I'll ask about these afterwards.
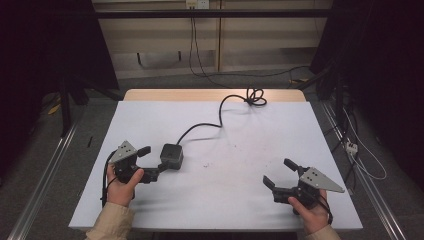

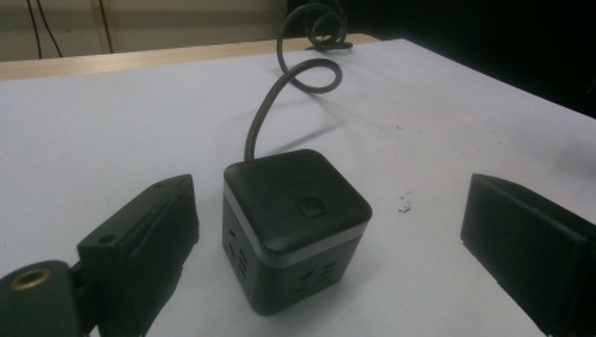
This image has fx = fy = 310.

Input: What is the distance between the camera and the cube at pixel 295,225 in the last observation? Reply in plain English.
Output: Roughly 13.3 cm from the viewpoint.
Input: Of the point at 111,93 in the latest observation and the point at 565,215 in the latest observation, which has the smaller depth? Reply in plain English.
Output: Looks like the point at 565,215 in the latest observation.
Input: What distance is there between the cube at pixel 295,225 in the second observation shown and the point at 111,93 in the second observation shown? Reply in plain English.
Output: That's roughly 26.4 cm.
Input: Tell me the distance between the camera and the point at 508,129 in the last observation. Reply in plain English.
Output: That's 38.3 cm.
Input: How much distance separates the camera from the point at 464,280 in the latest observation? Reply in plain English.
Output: I'd estimate 19.7 cm.
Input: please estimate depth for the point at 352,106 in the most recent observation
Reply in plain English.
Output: Close to 36.1 cm.
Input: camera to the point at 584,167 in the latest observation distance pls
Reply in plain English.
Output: About 33.8 cm.
